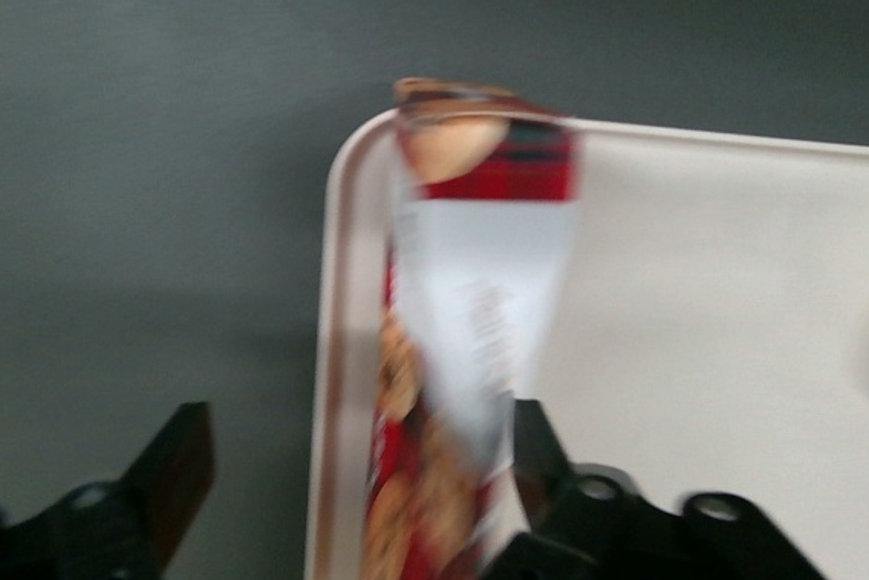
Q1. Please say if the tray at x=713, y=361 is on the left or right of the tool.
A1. Right

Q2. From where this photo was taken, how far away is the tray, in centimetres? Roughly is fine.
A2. 27 cm

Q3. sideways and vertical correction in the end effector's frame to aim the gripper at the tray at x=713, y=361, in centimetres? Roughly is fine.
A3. 16 cm to the right / 3 cm down

